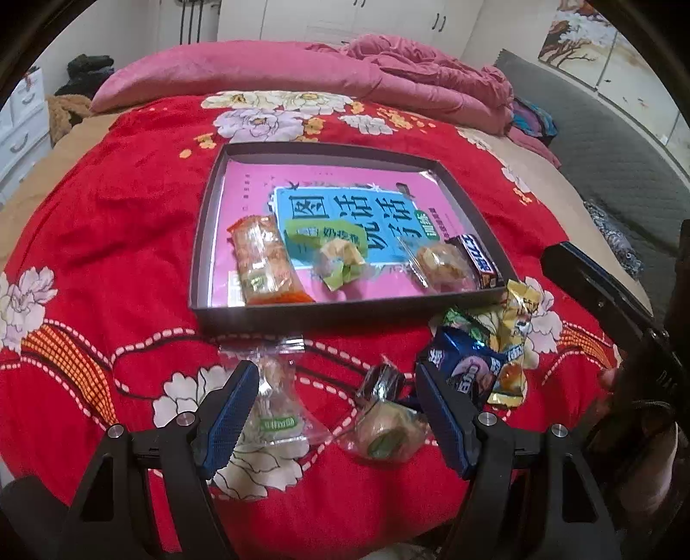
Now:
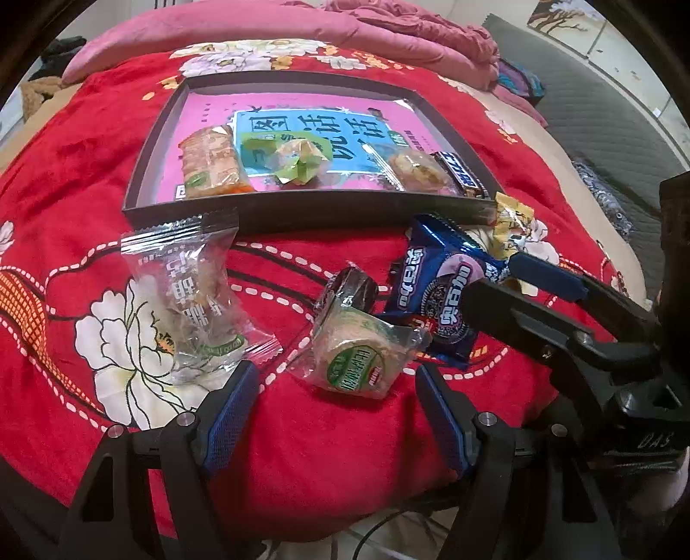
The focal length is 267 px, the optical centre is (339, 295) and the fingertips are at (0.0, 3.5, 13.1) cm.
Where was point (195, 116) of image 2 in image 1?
[237, 189]
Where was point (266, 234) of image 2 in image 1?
[315, 329]
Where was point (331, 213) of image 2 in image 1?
[370, 314]
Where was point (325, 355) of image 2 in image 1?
[368, 438]
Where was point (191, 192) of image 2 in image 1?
[251, 294]
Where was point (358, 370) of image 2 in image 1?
[389, 446]
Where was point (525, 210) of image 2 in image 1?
[532, 295]
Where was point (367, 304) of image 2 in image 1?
[397, 394]
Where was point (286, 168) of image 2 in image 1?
[333, 275]
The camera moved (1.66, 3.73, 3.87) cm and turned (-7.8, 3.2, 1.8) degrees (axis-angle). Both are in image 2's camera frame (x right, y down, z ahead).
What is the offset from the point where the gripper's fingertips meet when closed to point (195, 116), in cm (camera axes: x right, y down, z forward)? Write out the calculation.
Match in image 1: (237, 189)
Lens distortion: too large to triangulate
Estimated depth: about 19.3 cm
Right of the camera: about -14.5 cm
Down from the camera: about -18.0 cm
From the fingertips = (right, down, depth) - fingertips = (-14.5, -18.0, 19.3) - (0.0, 3.5, 13.1) = (-14.5, -21.5, 6.2) cm
Would the fingertips close on that exact spot? no
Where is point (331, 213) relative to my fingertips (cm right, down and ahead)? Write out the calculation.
Match in image 1: (370, 314)
Lens distortion: small
Without the rotation = (370, 314) rotated by (7.8, -3.2, -1.8) degrees = (355, 277)
Parallax in y = 277 - 213 = 64 px
Pixels from centre = 277 - 295 = -18 px
Depth = (focal length * move down - pixels from centre * move ahead) / parallax = (267 * 3.73 - (-18) * 3.87) / 64 = (995.91 - (-69.66)) / 64 = 1065.57 / 64 = 16.6 cm
Right of the camera: about -0.5 cm
Down from the camera: about -5.3 cm
From the fingertips = (right, down, depth) - fingertips = (-0.5, -5.3, 16.6) - (0.0, 3.5, 13.1) = (-0.5, -8.8, 3.5) cm
Would the fingertips close on that exact spot? no
